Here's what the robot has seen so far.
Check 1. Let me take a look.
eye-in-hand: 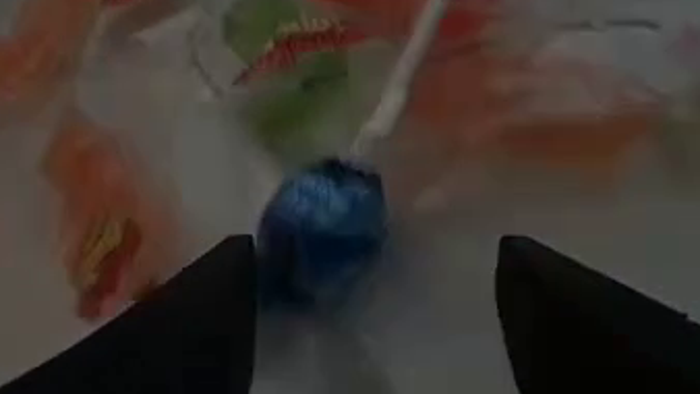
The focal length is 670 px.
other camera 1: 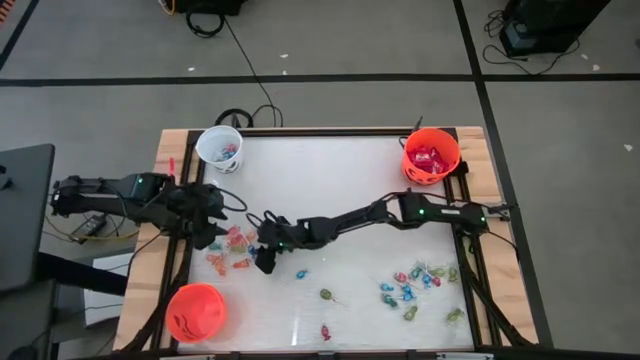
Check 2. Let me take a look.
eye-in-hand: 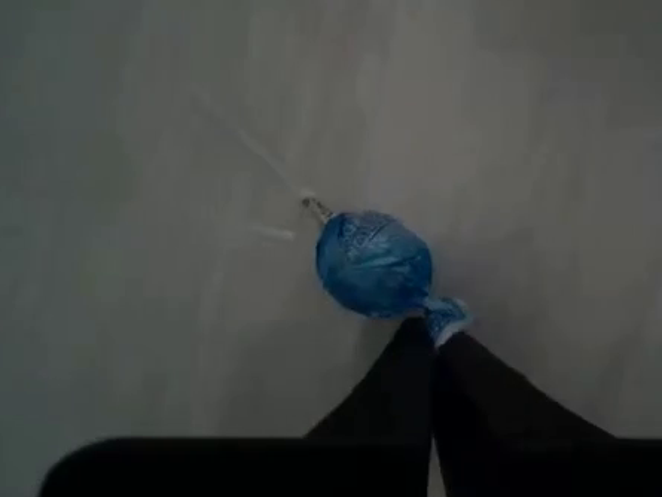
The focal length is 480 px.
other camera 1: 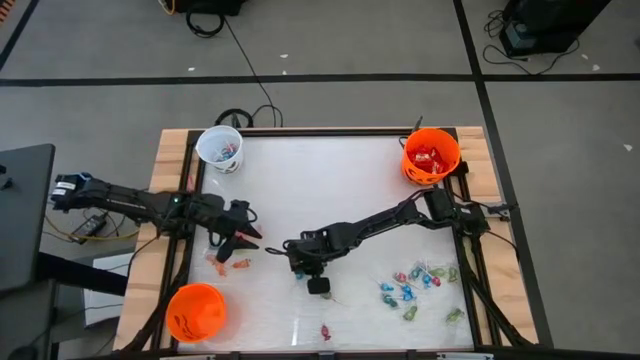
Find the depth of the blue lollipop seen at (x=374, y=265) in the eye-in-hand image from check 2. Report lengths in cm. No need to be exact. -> 10
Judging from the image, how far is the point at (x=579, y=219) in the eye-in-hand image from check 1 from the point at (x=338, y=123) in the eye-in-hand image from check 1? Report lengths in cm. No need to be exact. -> 5
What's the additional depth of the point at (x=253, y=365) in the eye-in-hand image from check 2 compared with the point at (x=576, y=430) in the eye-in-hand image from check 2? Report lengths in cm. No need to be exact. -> 7
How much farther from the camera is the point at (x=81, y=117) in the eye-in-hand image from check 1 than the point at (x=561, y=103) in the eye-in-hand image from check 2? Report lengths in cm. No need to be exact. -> 5
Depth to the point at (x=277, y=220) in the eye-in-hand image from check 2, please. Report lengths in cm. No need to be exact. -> 12
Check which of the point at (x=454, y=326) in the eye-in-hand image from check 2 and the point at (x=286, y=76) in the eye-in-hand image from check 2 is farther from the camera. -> point at (x=286, y=76) in the eye-in-hand image from check 2
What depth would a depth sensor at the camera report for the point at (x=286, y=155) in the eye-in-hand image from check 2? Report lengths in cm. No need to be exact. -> 13
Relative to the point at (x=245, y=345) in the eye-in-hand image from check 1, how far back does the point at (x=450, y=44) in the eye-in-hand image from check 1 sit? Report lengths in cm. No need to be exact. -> 4
